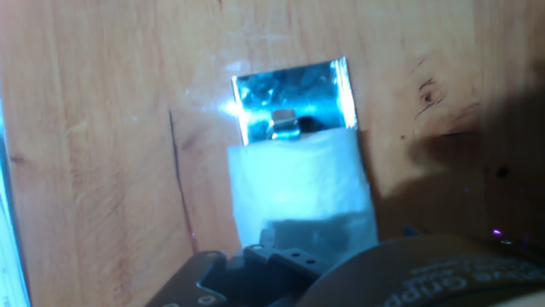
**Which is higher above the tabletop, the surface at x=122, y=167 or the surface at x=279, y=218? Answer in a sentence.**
Of the surface at x=122, y=167 and the surface at x=279, y=218, the surface at x=279, y=218 is higher.

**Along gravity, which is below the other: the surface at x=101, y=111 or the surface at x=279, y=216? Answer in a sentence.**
The one that's lower is the surface at x=101, y=111.

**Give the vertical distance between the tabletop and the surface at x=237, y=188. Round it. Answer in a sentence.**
Measured up from the tabletop, the surface at x=237, y=188 is at 10 cm.

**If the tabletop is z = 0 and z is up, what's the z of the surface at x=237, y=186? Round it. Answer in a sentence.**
Relative to the tabletop, the height of the surface at x=237, y=186 is 10 cm.

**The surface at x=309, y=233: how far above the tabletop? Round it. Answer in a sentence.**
The surface at x=309, y=233 is 12 cm above the tabletop.

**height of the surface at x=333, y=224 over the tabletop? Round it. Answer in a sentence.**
Relative to the tabletop, the height of the surface at x=333, y=224 is 11 cm.

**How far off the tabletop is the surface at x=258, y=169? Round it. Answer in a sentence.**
Relative to the tabletop, the height of the surface at x=258, y=169 is 12 cm.

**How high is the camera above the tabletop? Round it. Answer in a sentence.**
The lens's height over the tabletop is 35 cm.

